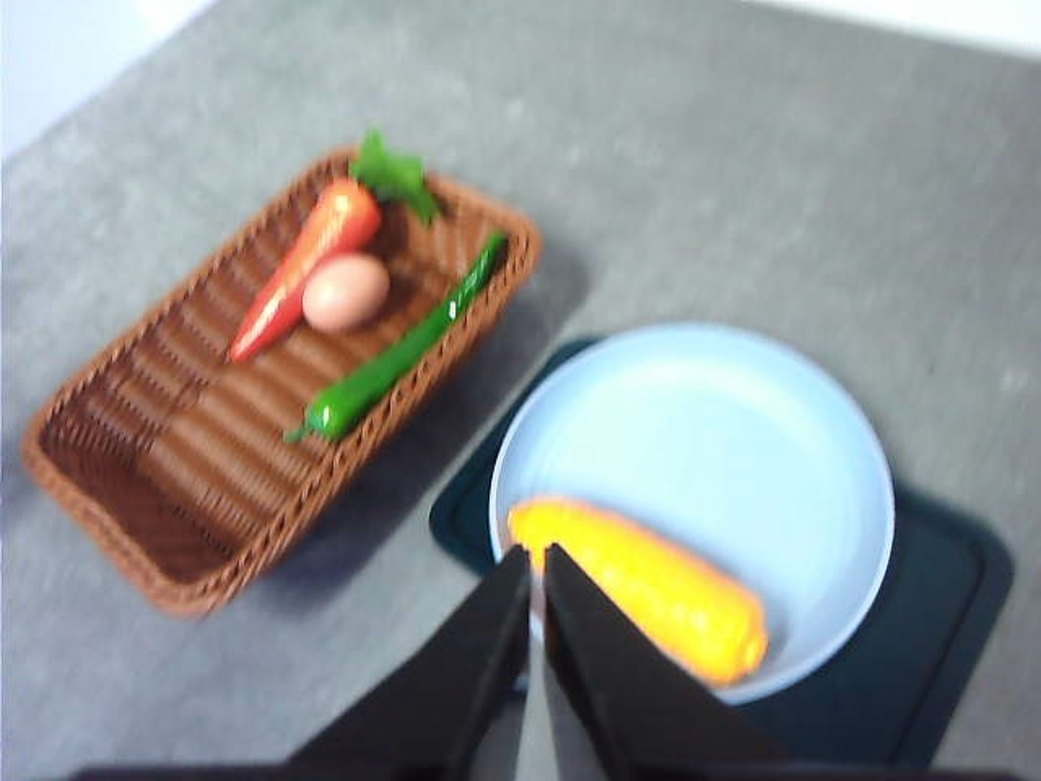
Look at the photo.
Judging by the photo, is the corn more to the left or more to the right than the green chili pepper? Return JSON.

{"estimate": "right"}

As seen in the frame, should the corn be carried up or down to reach the egg? Return JSON.

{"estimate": "up"}

To bring the wicker basket at x=155, y=488 to the blue plate at x=814, y=427, is the motion to the right or to the left in the image? Return JSON.

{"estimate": "right"}

Direction check: does moving the blue plate at x=814, y=427 to the egg mean going left or right in the image? Return JSON.

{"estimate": "left"}

Seen from the wrist camera, is moving the blue plate at x=814, y=427 toward the carrot a move to the right or to the left? Return JSON.

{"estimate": "left"}

Is the width of the egg over 4cm? Return JSON.

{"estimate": true}

Vertically in the image, from the carrot to the blue plate at x=814, y=427: up or down? Return JSON.

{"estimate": "down"}

